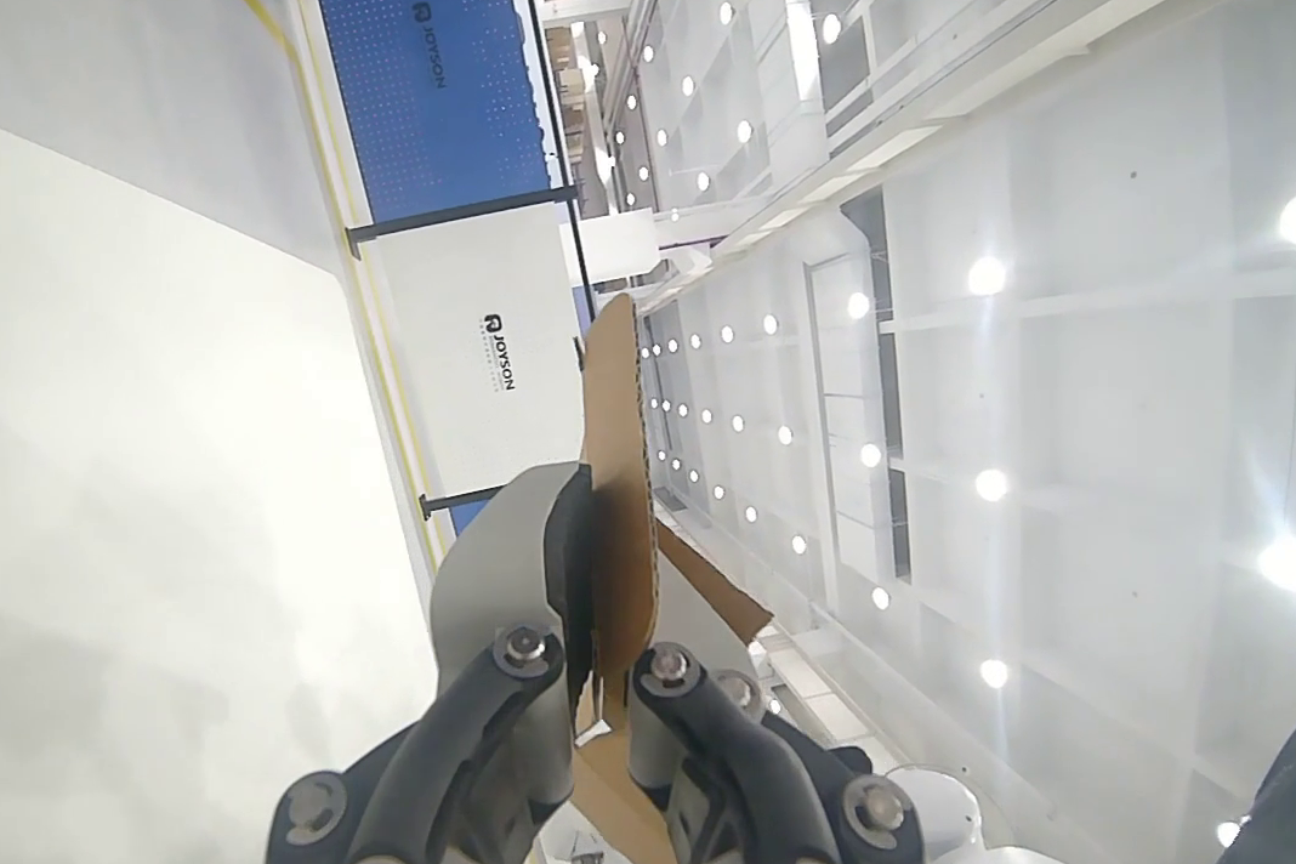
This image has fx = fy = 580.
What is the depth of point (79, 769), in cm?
21.8
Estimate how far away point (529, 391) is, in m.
3.161
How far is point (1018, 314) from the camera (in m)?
4.048
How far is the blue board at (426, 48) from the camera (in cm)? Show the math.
Real size ≈ 94.5 cm
Edges: (335, 69), (521, 27)
Size in pixels = √((521 - 335)² + (69 - 27)²) = 191 px
Distance from the camera = focal length × real size / size in pixels = 580 × 94.5 / 191 = 287.0 cm
